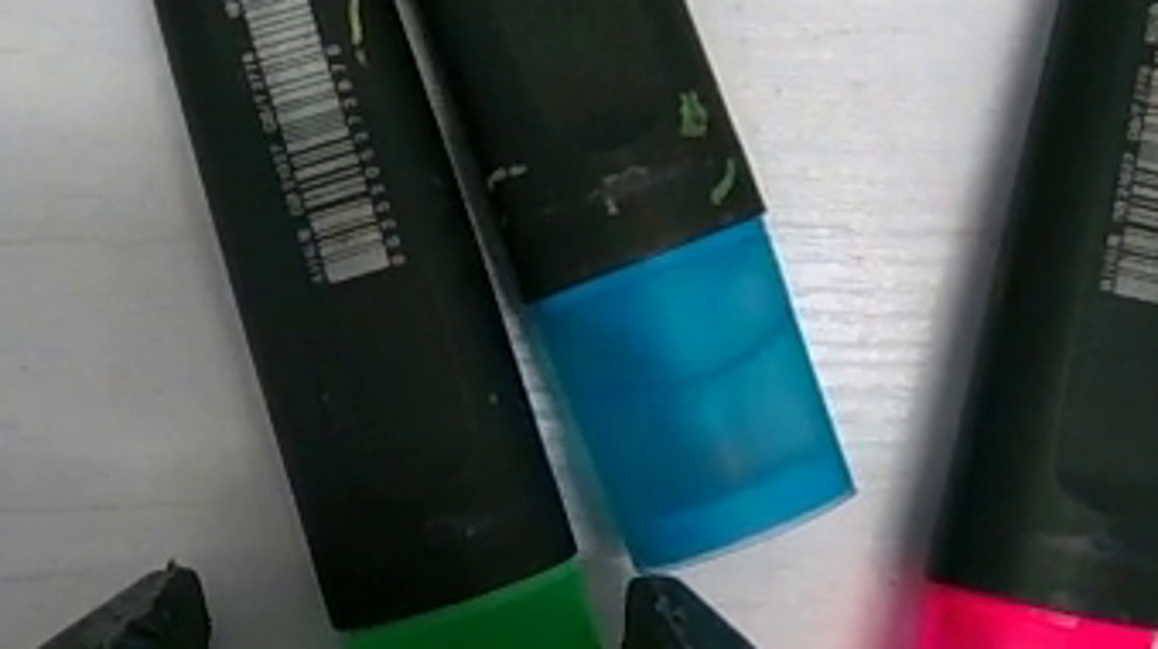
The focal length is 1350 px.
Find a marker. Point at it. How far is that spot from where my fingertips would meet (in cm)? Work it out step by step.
Where the fingertips would meet: pixel (407, 605), depth ~ 14.9 cm
Marker: pixel (613, 169), depth ~ 13.5 cm
Ahead = object depth - fingertip depth = 13.5 - 14.9 = -1.4 cm
Right of the fingertips ~ 2.1 cm
Down from the fingertips ~ -4.5 cm
Total distance = sqrt(ahead**2 + right**2 + down**2) = sqrt((-1.4)**2 + 2.1**2 + (-4.5)**2) = 5.2 cm
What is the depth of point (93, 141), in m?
0.147
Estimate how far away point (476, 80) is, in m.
0.138
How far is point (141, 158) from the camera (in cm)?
14.8
